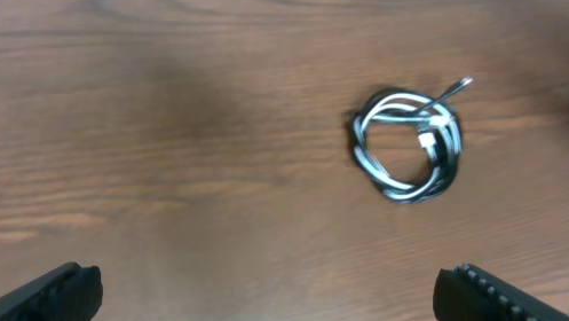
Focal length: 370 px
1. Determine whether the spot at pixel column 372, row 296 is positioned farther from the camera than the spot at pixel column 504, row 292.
yes
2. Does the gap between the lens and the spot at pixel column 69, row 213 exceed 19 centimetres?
yes
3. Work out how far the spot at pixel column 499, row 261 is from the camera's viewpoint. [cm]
39.7 centimetres
